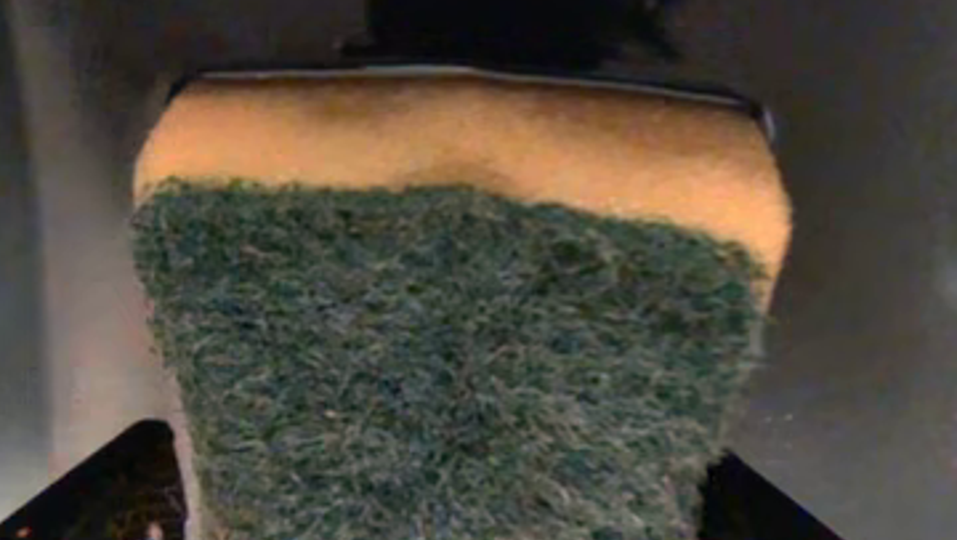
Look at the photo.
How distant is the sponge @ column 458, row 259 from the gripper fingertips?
Around 3.6 centimetres
